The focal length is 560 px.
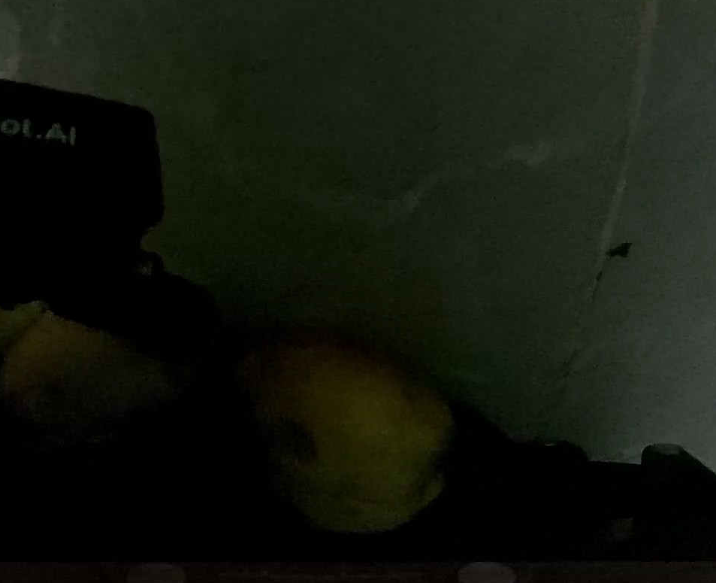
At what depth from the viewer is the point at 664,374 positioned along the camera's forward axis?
0.388 feet

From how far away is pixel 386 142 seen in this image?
4.62 inches

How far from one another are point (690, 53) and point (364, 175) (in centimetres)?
7.6

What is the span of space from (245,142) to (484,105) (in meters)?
0.063

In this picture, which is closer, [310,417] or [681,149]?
[681,149]

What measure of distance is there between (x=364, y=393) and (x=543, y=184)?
0.193 ft

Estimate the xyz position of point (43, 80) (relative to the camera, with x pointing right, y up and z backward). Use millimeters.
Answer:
(-106, 71, -157)

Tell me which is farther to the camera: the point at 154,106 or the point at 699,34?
the point at 154,106

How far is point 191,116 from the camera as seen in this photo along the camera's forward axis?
13.9 centimetres

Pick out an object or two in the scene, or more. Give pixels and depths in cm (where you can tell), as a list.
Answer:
- orange fruit [77,371]
- yellow-green fruit [362,439]: 11.2 cm
- pale tiled wall [467,63]: 9.7 cm

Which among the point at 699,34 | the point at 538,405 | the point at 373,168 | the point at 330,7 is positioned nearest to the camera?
the point at 699,34

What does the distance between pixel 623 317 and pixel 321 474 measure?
0.242ft

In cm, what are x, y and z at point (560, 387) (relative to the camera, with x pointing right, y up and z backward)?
(5.3, -2.5, -13.7)

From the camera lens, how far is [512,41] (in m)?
0.090

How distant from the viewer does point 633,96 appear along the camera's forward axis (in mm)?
85

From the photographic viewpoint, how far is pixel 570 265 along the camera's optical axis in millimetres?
114

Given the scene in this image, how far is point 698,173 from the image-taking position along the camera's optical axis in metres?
0.087

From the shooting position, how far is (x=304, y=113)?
0.401 feet
